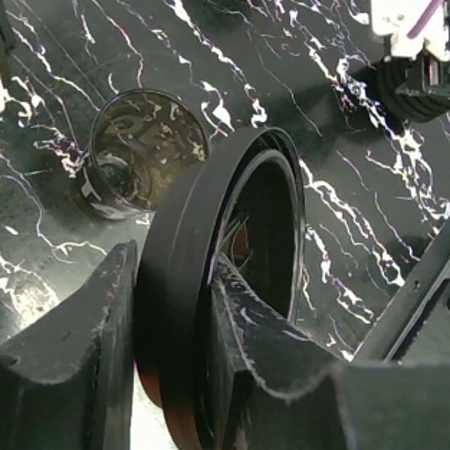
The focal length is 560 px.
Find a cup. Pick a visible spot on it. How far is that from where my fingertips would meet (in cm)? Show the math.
Where the fingertips would meet: at (176, 263), depth ≈ 14.9 cm
Cup: at (147, 138), depth ≈ 45.1 cm
Ahead = object depth - fingertip depth = 45.1 - 14.9 = 30.2 cm
Right of the fingertips ≈ -2.7 cm
Down from the fingertips ≈ -6.1 cm
Distance = √(ahead² + right² + down²) = √(30.2² + (-2.7)² + (-6.1)²) = 30.9 cm
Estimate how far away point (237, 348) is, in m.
0.082
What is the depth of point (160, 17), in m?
0.526
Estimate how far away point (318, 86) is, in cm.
59.2
